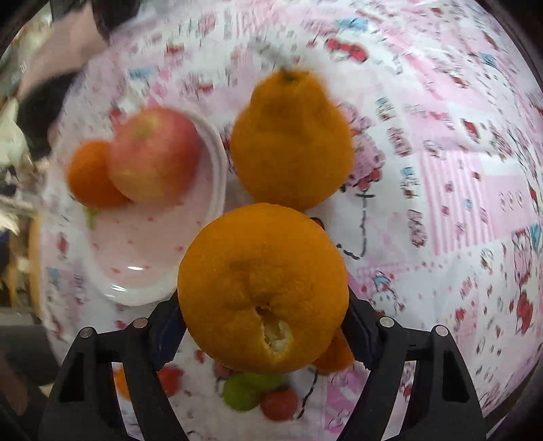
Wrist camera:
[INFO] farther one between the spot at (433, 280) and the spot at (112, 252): The spot at (112, 252)
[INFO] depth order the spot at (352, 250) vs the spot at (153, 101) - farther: The spot at (153, 101)
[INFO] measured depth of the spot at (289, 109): 3 in
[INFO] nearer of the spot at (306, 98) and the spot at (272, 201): The spot at (306, 98)
